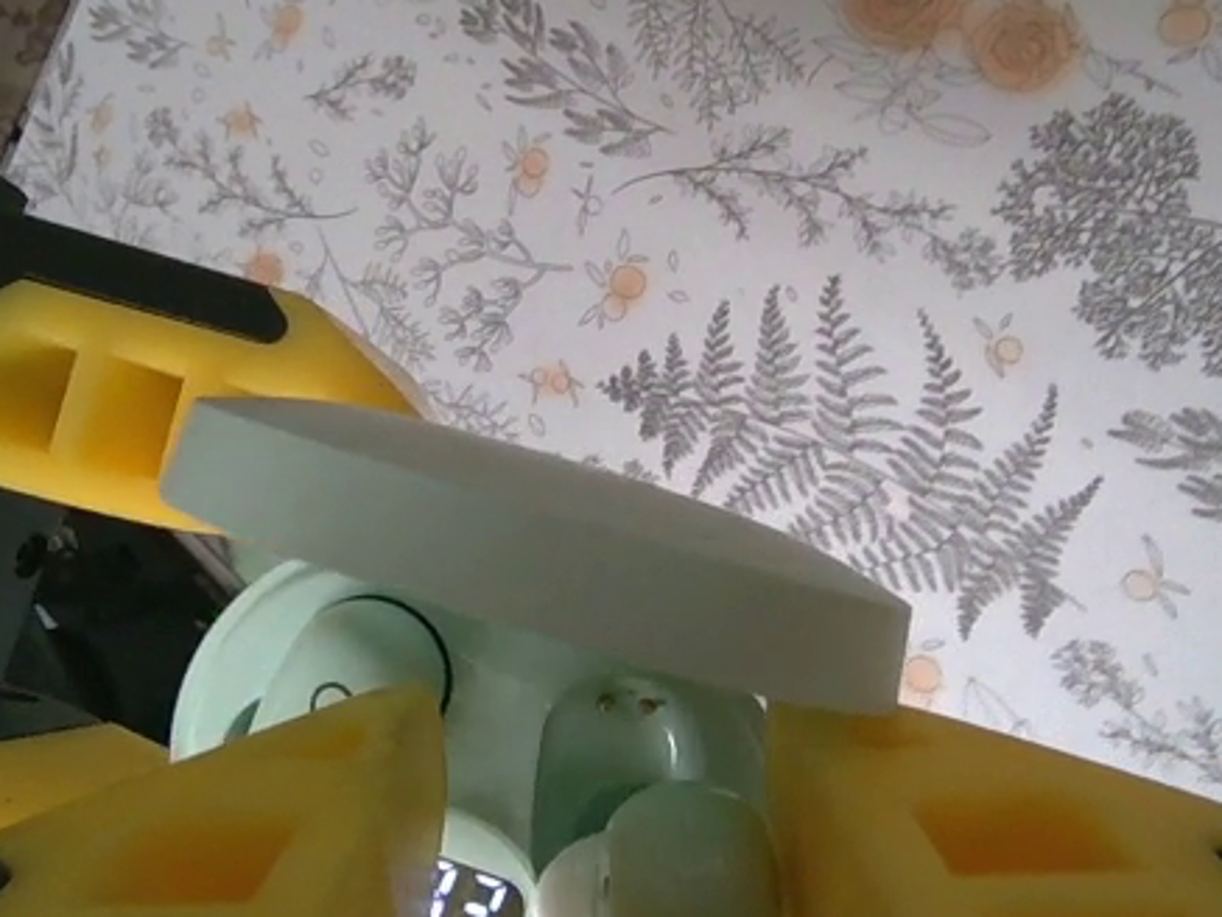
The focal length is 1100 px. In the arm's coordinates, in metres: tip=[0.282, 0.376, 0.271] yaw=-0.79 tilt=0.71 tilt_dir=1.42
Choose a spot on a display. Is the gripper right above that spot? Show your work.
Display: at (476, 910)
Going straight down, the gripper lands at: (613, 727)
Offset right in the picture ≈ -0.013 m
Offset up in the picture ≈ -0.016 m
Picture right, in the arm's axes = (cos(yaw), sin(yaw)) = (cos(-0.79), sin(-0.79)) = (0.704, -0.710)
Picture up, in the arm's axes = (-sin(yaw), cos(yaw)) = (0.710, 0.704)
Move = offset right * picture right + offset up * picture up = -0.013 * (0.704, -0.710) + (-0.016) * (0.710, 0.704) = (-0.021, -0.002) m
Target = tip + move = (0.282, 0.376) + (-0.021, -0.002) = (0.261, 0.374) m
Length of the move = sqrt((-0.021)^2 + (-0.002)^2) = 0.021 m
Lined up (within 0.02 m)? 0.021 >= 0.02, so no
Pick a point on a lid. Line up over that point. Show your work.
Lid: at (482, 526)
Going straight down, the gripper lands at: (613, 727)
Offset right in the picture ≈ 0.006 m (measured parallel to the ground, though from here the point appears left of the landing spot)
Offset up in the picture ≈ 0.021 m
Picture right, in the arm's axes = (cos(yaw), sin(yaw)) = (cos(-0.79), sin(-0.79)) = (0.704, -0.710)
Picture up, in the arm's axes = (-sin(yaw), cos(yaw)) = (0.710, 0.704)
Move = offset right * picture right + offset up * picture up = 0.006 * (0.704, -0.710) + 0.021 * (0.710, 0.704) = (0.019, 0.011) m
Target = tip + move = (0.282, 0.376) + (0.019, 0.011) = (0.301, 0.387) m
Length of the move = sqrt(0.019^2 + 0.011^2) = 0.022 m
Lined up before moving (within 0.02 m)? 0.022 >= 0.02, so no
